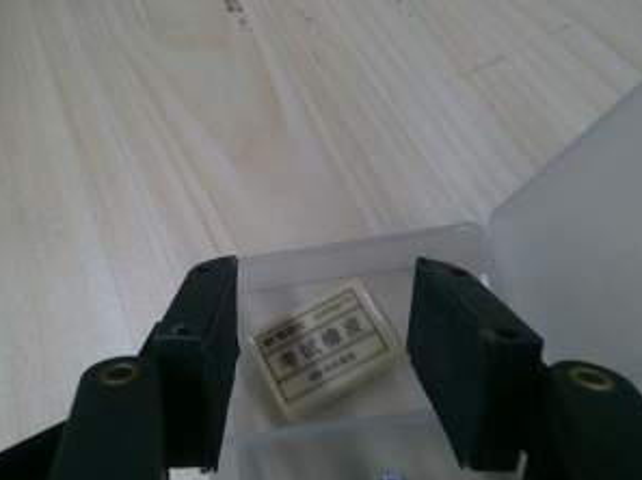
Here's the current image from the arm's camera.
The lid at column 599, row 204 and the eraser at column 325, row 349: distance?
Roughly 6.4 cm

Which is nearer to us in this shot, the lid at column 599, row 204 or the eraser at column 325, row 349?
The lid

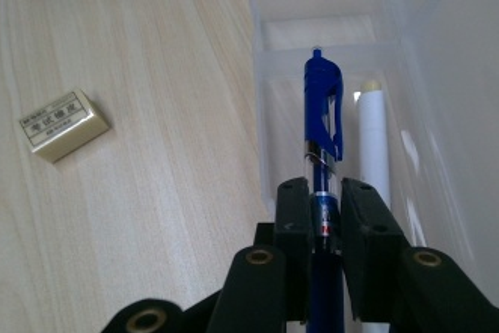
The blue pen at column 321, row 113 and the small yellowish eraser at column 64, row 124: distance?
Roughly 12.3 cm

Which is nearer to us in this shot, the blue pen at column 321, row 113 or the small yellowish eraser at column 64, row 124?
The blue pen

